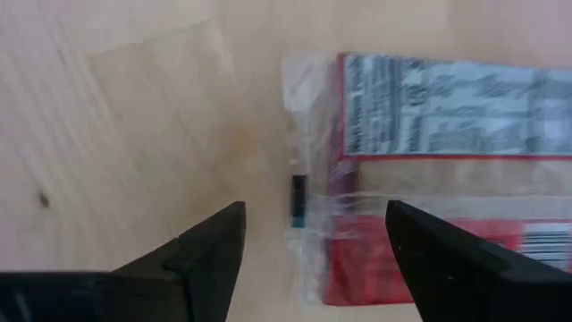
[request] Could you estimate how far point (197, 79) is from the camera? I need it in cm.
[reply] 10.5 cm.
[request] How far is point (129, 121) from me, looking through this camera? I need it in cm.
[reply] 10.3 cm.
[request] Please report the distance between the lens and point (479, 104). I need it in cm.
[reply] 11.7 cm.
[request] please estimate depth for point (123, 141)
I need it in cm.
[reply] 10.4 cm.
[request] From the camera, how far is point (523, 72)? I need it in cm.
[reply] 11.8 cm.
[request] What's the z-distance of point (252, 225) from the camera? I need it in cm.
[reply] 11.5 cm.
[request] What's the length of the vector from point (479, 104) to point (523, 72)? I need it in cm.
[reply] 2.4 cm.
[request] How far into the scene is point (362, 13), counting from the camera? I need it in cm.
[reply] 11.3 cm.
